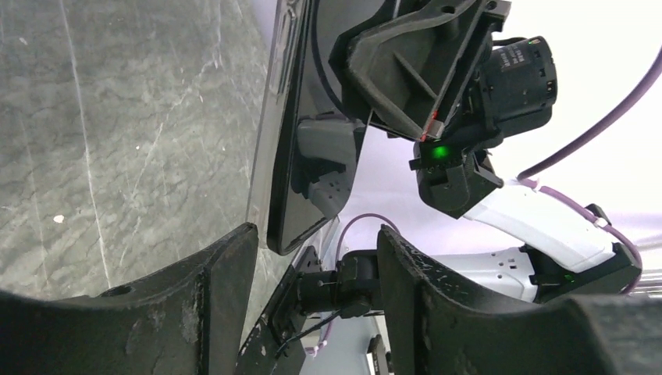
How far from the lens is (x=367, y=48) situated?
0.134 meters

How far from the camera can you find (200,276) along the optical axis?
0.087 metres

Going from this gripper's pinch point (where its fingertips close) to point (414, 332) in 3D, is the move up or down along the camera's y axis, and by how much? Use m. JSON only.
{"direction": "down", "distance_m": 0.017}

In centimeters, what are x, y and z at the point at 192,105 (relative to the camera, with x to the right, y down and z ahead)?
(-16.4, -10.1, 40.0)

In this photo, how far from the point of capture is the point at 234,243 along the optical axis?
4.52 inches

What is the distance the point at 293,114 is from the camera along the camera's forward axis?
0.406 feet

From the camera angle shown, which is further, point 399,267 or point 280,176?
point 280,176

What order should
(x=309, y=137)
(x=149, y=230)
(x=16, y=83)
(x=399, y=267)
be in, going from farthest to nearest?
(x=149, y=230), (x=16, y=83), (x=309, y=137), (x=399, y=267)

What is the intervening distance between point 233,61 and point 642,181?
0.805 m

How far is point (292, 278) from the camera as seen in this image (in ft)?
1.744

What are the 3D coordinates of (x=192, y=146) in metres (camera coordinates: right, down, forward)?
(-0.158, -0.050, 0.386)

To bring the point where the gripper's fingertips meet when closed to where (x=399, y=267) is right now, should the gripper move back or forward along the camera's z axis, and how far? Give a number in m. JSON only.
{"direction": "back", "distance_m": 0.050}

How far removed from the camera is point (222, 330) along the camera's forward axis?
0.100 metres

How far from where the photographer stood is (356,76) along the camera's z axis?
134mm

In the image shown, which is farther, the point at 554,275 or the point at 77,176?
the point at 554,275

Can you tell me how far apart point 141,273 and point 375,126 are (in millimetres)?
237

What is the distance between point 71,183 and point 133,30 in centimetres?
17.9

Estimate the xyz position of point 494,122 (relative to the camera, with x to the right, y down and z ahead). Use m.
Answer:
(0.130, -0.053, 0.266)

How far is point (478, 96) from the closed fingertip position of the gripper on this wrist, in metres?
0.187

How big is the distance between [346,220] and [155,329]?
2.473 ft

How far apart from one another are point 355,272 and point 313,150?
0.362 metres

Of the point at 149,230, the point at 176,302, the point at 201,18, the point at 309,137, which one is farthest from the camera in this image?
the point at 201,18

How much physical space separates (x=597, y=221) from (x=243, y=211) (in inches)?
16.88

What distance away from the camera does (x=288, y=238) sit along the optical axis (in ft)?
0.554

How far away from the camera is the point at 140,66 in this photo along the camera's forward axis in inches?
13.24

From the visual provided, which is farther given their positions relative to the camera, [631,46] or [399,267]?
[631,46]

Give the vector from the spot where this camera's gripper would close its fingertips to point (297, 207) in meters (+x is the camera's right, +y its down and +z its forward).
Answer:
(-0.009, -0.009, 0.012)
